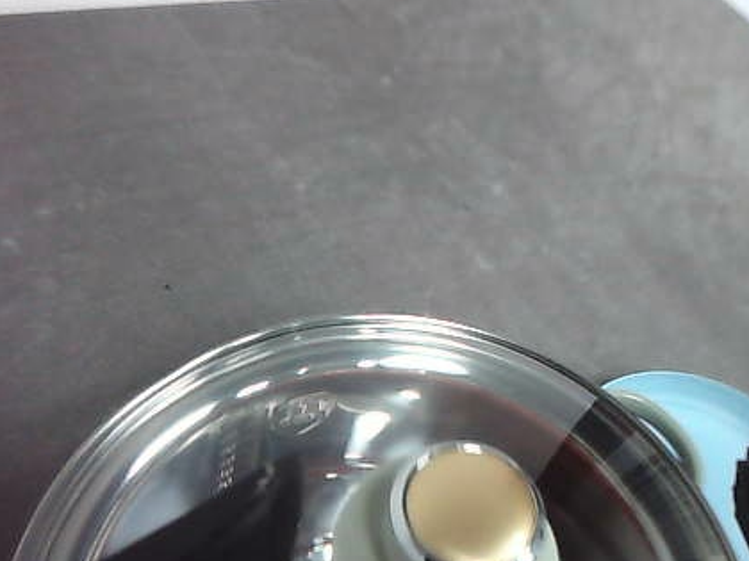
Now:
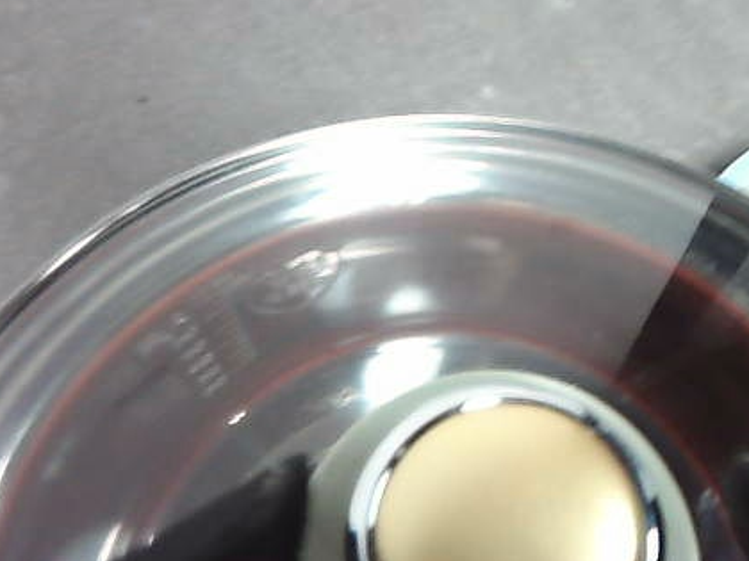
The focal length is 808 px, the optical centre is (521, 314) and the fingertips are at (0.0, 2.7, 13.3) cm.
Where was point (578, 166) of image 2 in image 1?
[505, 362]
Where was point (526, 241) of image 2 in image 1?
[463, 403]
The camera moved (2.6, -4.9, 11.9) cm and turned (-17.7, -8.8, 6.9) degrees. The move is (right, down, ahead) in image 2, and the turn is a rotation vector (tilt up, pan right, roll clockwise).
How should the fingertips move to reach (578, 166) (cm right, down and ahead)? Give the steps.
Match in image 1: (505, 362)
Lens distortion: small
Corrected for the turn = (505, 362) rotated by (17.7, 8.8, -6.9) degrees = (622, 101)
Shift in y = 101 − 166 = -65 px
Pixels from centre = 101 − 314 = -213 px
Depth = (focal length × move down − pixels from centre × move ahead) ÷ shift = (808 × (-4.9) − (-213) × 11.9) ÷ (-65) = (-3959.2 − (-2534.7)) ÷ (-65) = -1424.5 ÷ (-65) = 21.9 cm
Right of the camera = (x − centre x) × depth ÷ focal length = (578 − 521) × 21.9 ÷ 808 = 1.5 cm
Down from the camera = (y − centre y) × depth ÷ focal length = (166 − 314) × 21.9 ÷ 808 = -4.0 cm
From the fingertips = (right, down, depth) − fingertips = (1.5, -4.0, 21.9) − (0.0, 2.7, 13.3) = (1.5, -6.7, 8.6) cm
Between the fingers? no
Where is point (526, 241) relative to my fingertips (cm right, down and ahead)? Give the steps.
Match in image 1: (463, 403)
Lens distortion: small
Corrected for the turn = (463, 403) rotated by (17.7, 8.8, -6.9) degrees = (584, 150)
Shift in y = 150 − 241 = -91 px
Pixels from centre = 150 − 314 = -164 px
Depth = (focal length × move down − pixels from centre × move ahead) ÷ shift = (808 × (-4.9) − (-164) × 11.9) ÷ (-91) = (-3959.2 − (-1951.6)) ÷ (-91) = -2007.6 ÷ (-91) = 22.1 cm
Right of the camera = (x − centre x) × depth ÷ focal length = (526 − 521) × 22.1 ÷ 808 = 0.1 cm
Down from the camera = (y − centre y) × depth ÷ focal length = (241 − 314) × 22.1 ÷ 808 = -2.0 cm
From the fingertips = (right, down, depth) − fingertips = (0.1, -2.0, 22.1) − (0.0, 2.7, 13.3) = (0.1, -4.7, 8.8) cm
Between the fingers? no
